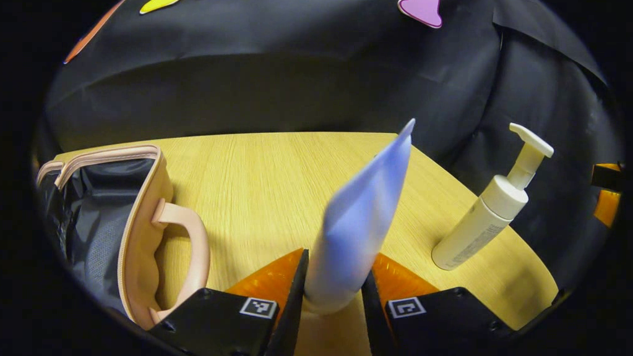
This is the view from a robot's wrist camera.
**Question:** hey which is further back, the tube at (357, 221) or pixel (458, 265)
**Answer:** Pixel (458, 265) is the more distant one.

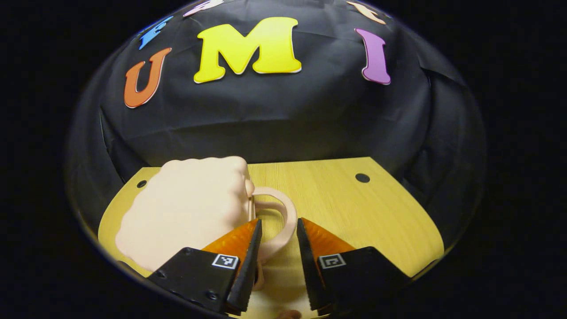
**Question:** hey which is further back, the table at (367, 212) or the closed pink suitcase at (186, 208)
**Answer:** The table is the more distant one.

